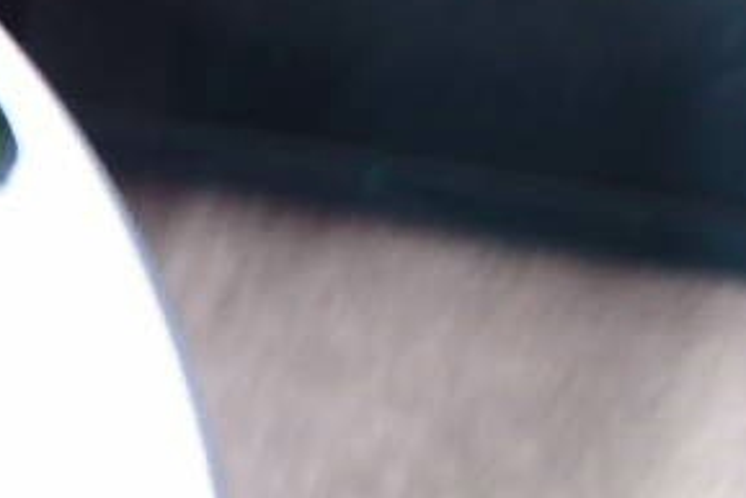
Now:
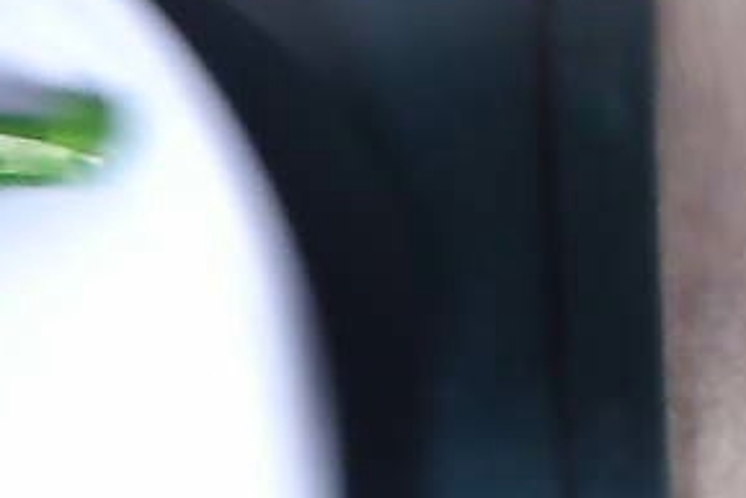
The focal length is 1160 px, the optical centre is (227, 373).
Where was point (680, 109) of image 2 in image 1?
out of view
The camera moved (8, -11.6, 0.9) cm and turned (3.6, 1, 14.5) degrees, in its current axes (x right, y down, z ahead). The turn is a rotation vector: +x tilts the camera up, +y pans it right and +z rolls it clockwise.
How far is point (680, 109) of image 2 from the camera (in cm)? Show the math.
In image 1: out of view, so can't triangulate
Depth ≈ 15.3 cm
